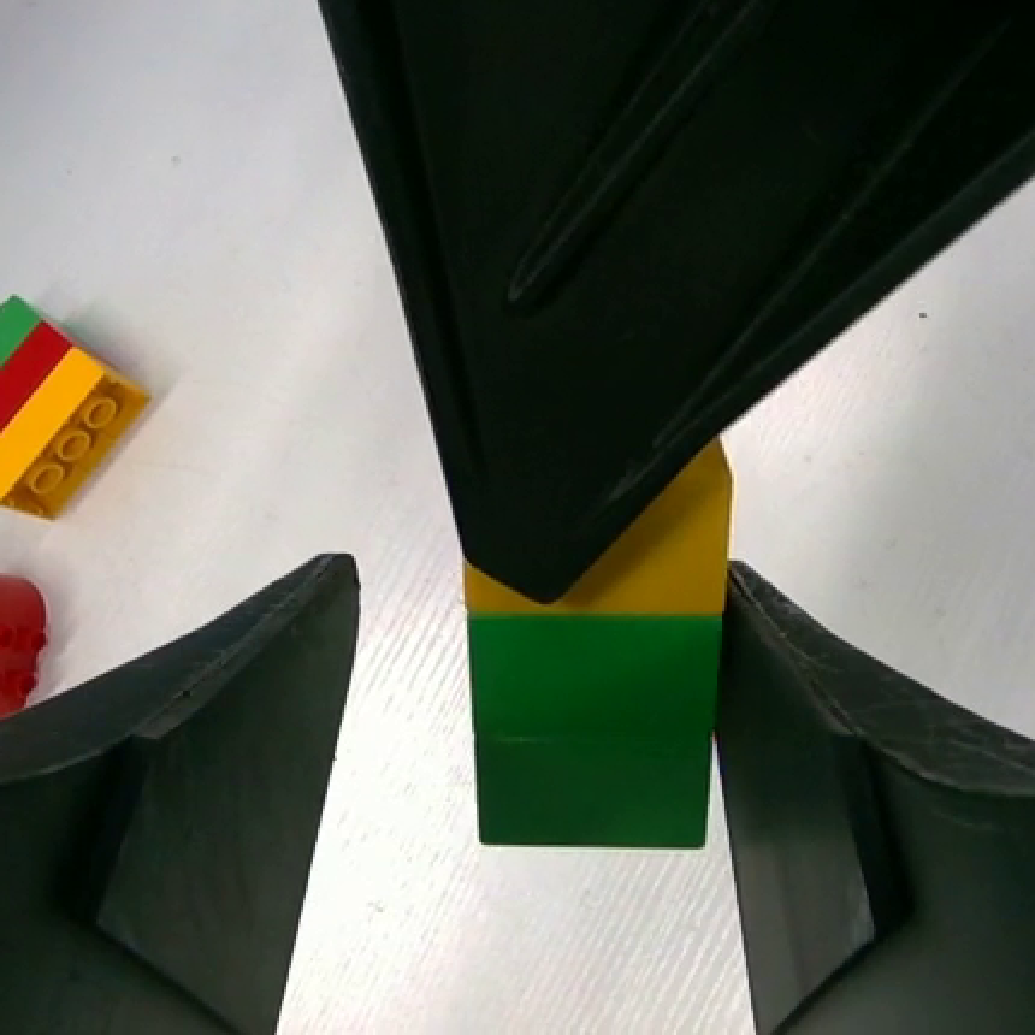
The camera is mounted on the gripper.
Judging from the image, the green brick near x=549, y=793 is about thirty-one millimetres long.
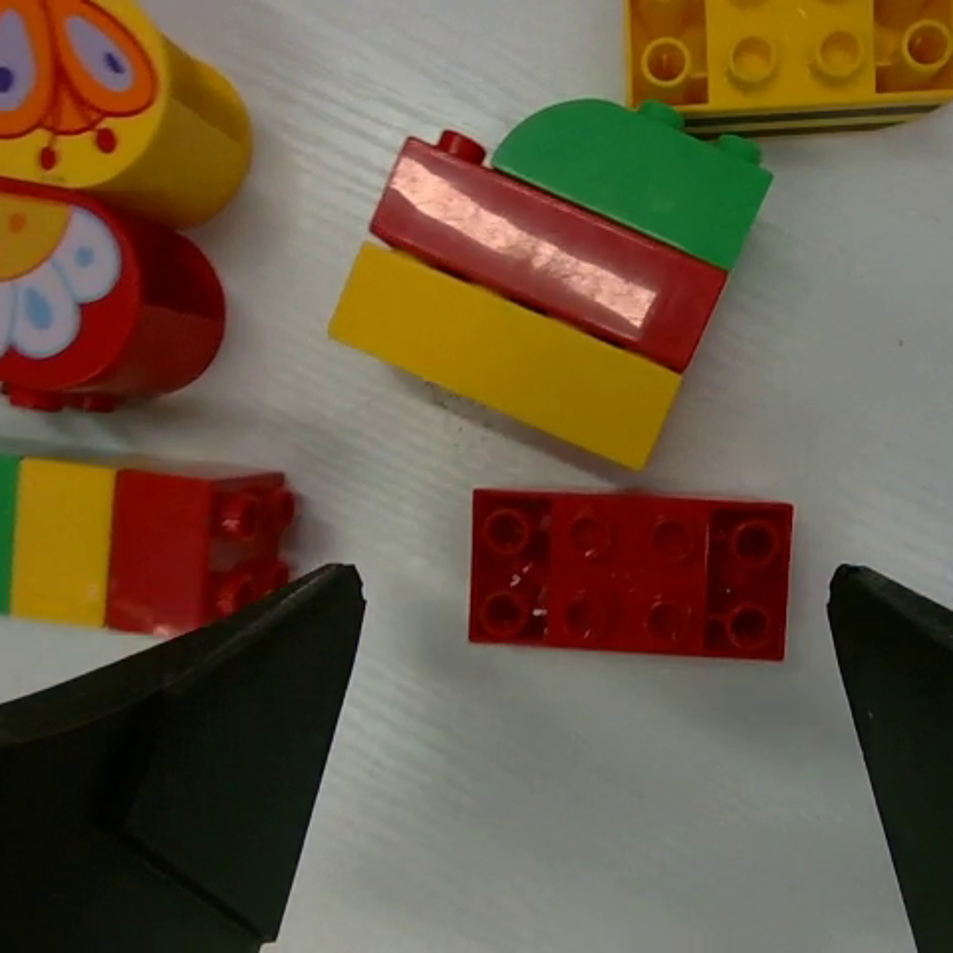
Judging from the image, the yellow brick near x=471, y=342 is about sixty-two millimetres long.
